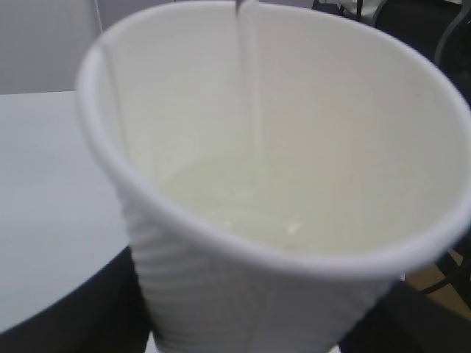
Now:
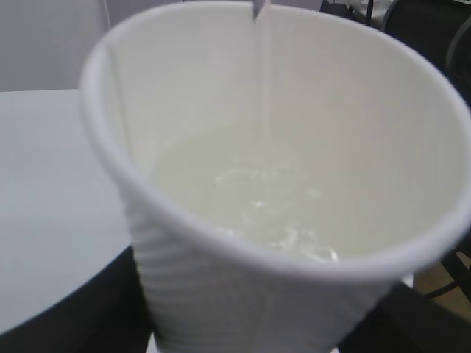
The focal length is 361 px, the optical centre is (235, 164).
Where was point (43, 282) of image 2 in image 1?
[33, 285]
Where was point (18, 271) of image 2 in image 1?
[8, 275]
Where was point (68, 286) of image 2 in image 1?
[60, 289]
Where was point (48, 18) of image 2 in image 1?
[38, 20]
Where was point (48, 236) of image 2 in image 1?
[39, 239]
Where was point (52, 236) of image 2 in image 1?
[43, 239]
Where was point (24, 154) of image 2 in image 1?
[14, 156]
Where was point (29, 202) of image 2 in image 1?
[20, 205]
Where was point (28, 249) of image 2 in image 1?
[18, 253]
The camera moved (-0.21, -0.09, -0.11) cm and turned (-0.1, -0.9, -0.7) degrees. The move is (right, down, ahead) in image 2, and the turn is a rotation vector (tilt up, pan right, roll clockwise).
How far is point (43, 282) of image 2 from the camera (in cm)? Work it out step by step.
Match in image 1: (33, 285)
Lens distortion: small
Corrected for the turn = (33, 285) rotated by (0.1, 0.9, 0.7) degrees = (39, 281)
Disparity in x = 39 - 43 = -4 px, too small to triangulate
Depth ≈ 29.2 cm
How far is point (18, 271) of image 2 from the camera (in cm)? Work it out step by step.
Match in image 1: (8, 275)
Lens distortion: small
Corrected for the turn = (8, 275) rotated by (0.1, 0.9, 0.7) degrees = (15, 271)
Disparity in x = 15 - 18 = -3 px, too small to triangulate
Depth ≈ 30.1 cm
